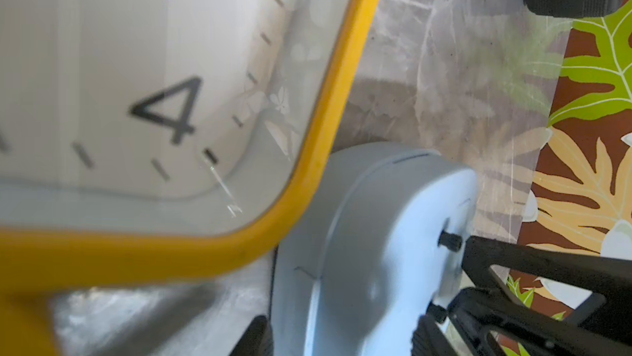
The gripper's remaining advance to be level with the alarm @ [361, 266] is 0.009 meters.
